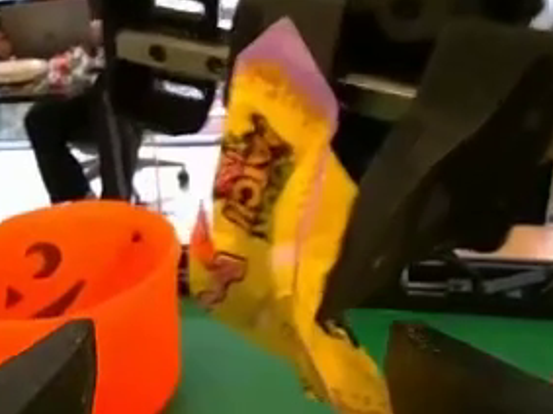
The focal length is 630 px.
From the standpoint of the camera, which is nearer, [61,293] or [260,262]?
[260,262]

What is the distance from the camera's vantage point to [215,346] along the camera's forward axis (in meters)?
0.539

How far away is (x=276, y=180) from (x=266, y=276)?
0.70 inches

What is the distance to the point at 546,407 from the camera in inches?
2.97

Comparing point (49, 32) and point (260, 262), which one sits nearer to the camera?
point (260, 262)

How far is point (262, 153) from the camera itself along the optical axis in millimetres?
121

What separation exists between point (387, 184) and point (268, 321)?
0.037m

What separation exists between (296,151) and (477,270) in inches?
20.22

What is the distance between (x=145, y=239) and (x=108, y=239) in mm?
40

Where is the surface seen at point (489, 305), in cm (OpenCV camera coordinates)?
(17.6, 8.5, 57.0)

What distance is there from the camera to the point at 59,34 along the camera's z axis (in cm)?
204.1

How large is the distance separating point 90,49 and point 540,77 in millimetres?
2060

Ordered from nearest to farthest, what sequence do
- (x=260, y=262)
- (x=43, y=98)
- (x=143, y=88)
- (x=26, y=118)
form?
1. (x=260, y=262)
2. (x=143, y=88)
3. (x=43, y=98)
4. (x=26, y=118)

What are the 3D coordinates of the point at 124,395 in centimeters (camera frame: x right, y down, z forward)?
(-10.2, 12.7, 40.9)

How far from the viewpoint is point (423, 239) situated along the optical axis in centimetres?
14.9

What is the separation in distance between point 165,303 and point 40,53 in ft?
6.217

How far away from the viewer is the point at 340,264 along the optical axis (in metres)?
0.122

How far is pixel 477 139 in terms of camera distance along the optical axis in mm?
147

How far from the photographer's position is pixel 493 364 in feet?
0.290

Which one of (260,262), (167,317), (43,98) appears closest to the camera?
(260,262)

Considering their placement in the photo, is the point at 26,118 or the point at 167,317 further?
the point at 26,118

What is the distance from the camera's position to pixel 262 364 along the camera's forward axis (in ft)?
1.694

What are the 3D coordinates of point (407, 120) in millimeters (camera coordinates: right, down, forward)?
(27, -18, 145)
